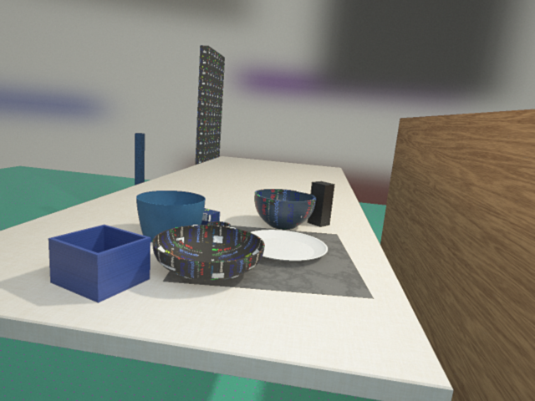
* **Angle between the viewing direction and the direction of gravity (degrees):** 78
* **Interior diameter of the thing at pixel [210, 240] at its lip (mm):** 172
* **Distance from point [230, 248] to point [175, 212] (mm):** 125
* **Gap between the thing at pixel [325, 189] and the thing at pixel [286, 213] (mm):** 7
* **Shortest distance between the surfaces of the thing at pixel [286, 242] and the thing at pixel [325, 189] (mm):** 124
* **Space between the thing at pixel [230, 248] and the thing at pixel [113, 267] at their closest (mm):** 4
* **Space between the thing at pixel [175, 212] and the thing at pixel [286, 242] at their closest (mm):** 86
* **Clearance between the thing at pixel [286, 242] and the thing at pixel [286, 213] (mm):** 27
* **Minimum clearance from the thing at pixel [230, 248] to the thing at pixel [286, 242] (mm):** 19
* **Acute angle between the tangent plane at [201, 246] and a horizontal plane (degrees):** 36
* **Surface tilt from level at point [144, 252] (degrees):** 90
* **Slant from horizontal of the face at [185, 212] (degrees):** 85
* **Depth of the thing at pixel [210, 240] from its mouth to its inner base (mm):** 50
